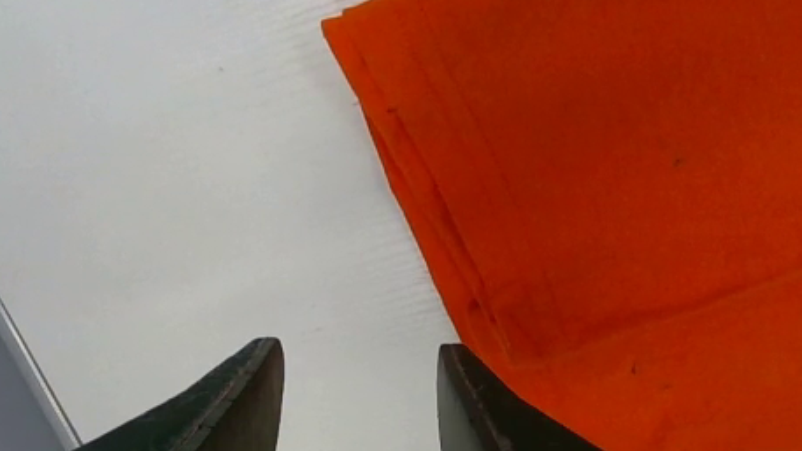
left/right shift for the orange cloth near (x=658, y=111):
Right: 0.088m
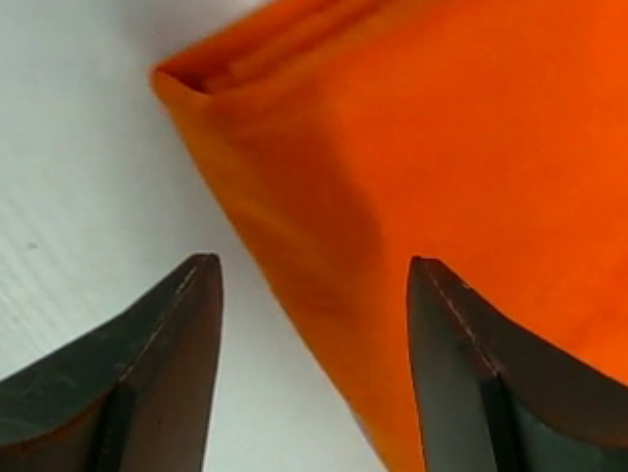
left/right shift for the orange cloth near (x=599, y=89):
Right: 0.071m
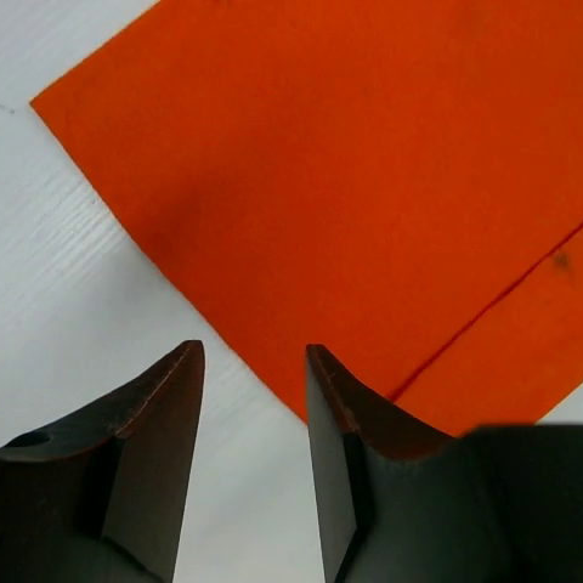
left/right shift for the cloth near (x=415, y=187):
Right: 0.088m
